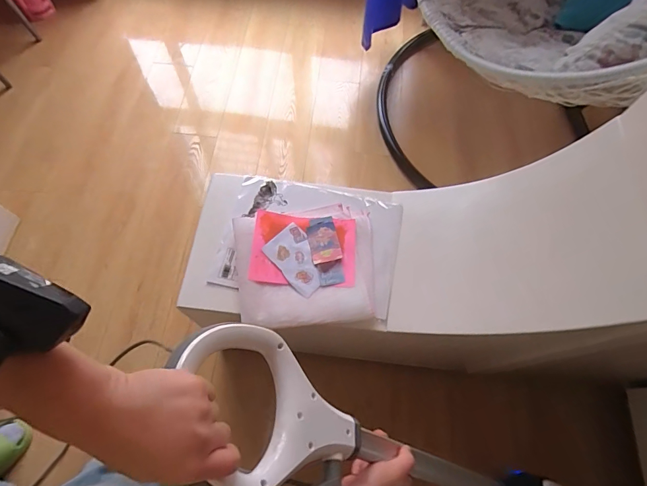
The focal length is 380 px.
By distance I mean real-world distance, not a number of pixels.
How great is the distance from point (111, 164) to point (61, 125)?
29.9 cm

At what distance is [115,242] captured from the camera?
4.033 feet

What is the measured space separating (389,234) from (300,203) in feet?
0.67

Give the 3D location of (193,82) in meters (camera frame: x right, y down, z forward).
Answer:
(-0.538, -0.664, 1.585)

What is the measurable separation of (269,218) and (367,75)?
3.656 ft

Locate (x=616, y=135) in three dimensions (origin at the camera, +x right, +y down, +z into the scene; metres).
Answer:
(0.449, -0.166, 0.586)

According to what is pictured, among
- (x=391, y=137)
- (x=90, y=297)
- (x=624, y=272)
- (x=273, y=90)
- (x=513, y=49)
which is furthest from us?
(x=273, y=90)

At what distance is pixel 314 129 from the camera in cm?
140.1

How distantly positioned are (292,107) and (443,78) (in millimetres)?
649

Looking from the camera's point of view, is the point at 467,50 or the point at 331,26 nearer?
the point at 467,50

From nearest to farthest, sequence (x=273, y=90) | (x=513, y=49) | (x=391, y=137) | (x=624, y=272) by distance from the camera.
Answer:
(x=624, y=272) → (x=513, y=49) → (x=391, y=137) → (x=273, y=90)

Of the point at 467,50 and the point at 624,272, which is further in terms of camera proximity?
the point at 467,50

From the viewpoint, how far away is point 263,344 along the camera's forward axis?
40.1cm

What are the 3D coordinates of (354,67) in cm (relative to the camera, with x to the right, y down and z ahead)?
(13.2, -75.7, 164.5)

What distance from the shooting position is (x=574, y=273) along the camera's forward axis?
65.0 cm

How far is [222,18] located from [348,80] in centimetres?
64.2

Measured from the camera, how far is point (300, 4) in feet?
5.37

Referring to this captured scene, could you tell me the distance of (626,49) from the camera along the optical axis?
633 mm

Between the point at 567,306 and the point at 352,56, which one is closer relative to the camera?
the point at 567,306

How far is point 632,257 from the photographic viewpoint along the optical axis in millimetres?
590

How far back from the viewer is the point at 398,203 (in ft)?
2.74

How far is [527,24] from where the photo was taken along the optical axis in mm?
967

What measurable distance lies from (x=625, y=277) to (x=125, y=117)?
5.289 feet
